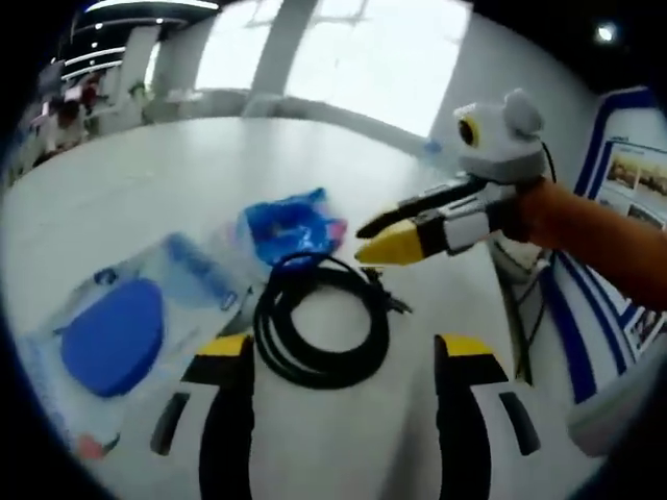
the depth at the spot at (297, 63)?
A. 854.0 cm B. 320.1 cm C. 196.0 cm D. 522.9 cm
C. 196.0 cm
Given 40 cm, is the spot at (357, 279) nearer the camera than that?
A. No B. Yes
B. Yes
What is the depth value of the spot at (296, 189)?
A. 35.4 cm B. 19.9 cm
A. 35.4 cm
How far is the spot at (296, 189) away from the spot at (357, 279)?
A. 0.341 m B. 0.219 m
B. 0.219 m
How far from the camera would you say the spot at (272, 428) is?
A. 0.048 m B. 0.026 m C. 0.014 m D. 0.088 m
D. 0.088 m
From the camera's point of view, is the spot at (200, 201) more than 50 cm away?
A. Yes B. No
B. No
